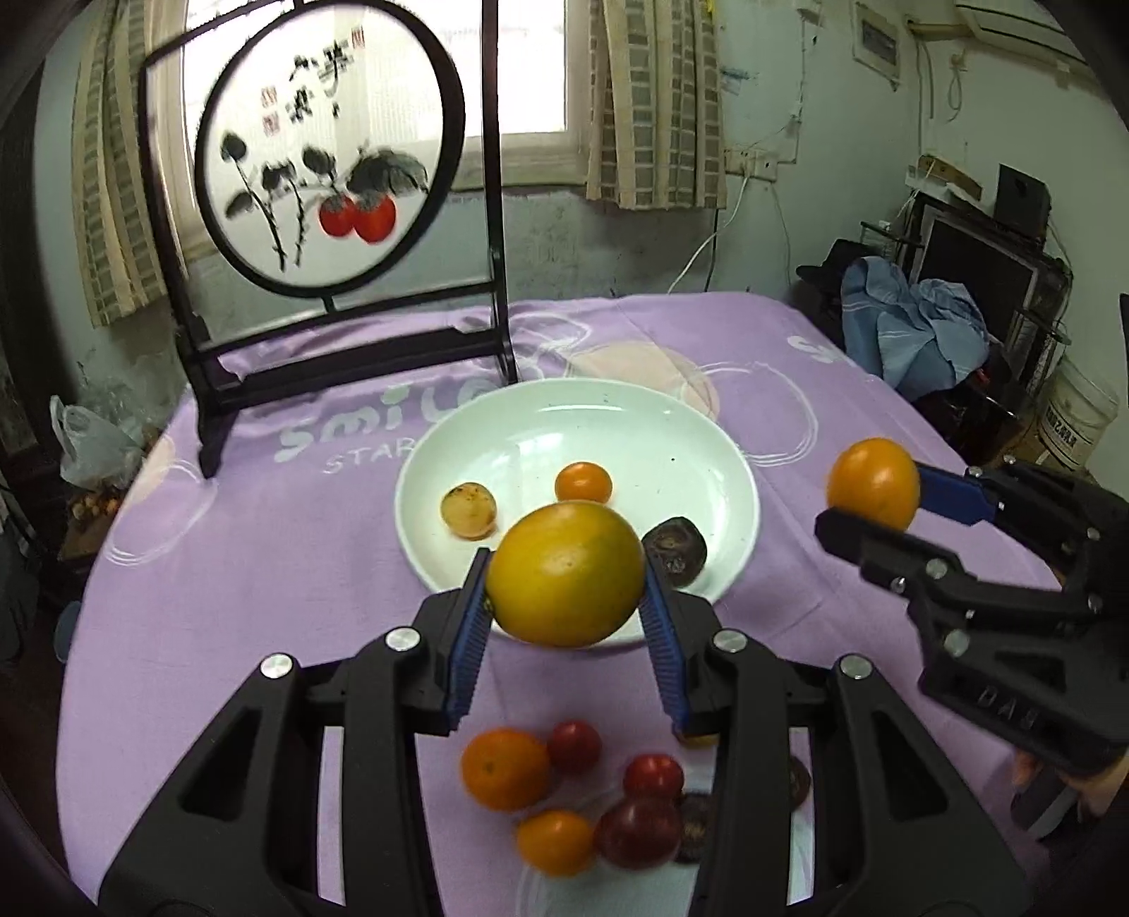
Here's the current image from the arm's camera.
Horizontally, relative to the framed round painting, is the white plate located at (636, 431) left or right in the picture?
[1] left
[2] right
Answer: 2
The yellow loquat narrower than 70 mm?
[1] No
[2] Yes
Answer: 2
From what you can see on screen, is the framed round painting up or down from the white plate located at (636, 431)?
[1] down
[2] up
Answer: 2
